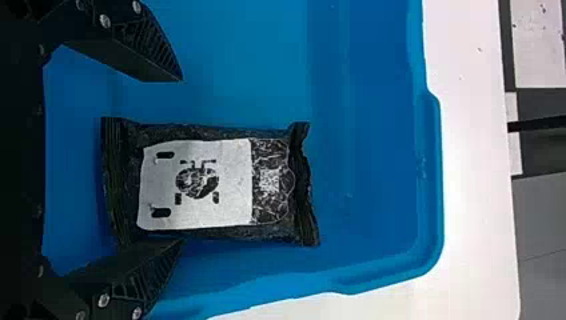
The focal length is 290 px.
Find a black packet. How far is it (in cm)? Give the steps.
Pixel: (163, 159)
Edges: (103, 181), (309, 182)
Span in the image = √((309 − 103)² + (182 − 181)²) = 206 px
Physical span ≈ 13.1 cm
Depth = focal length × physical span / span in the image = 290 × 13.1 / 206 = 18.4 cm
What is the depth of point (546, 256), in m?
1.443
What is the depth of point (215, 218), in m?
0.172
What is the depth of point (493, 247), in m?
0.306
